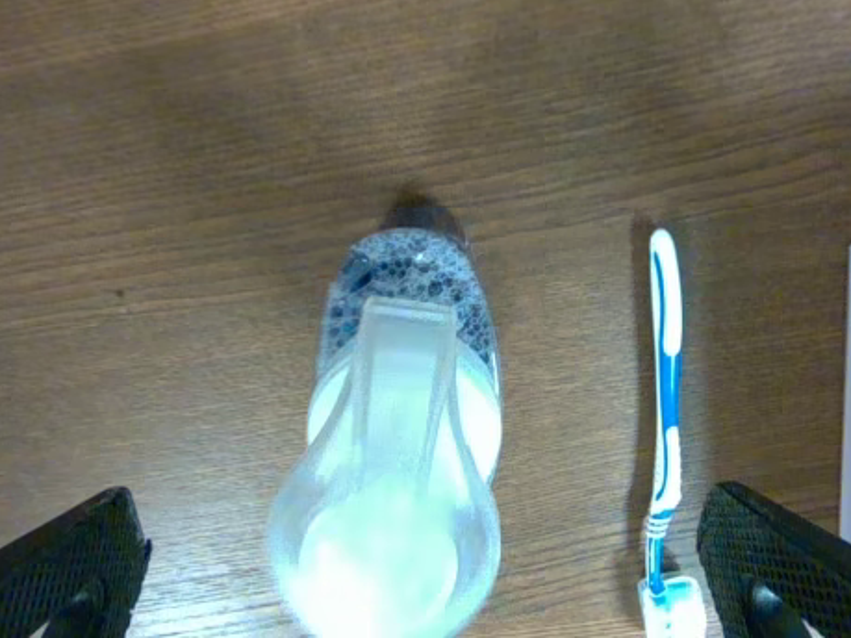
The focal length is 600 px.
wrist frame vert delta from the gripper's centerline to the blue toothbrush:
Down: 0.159m
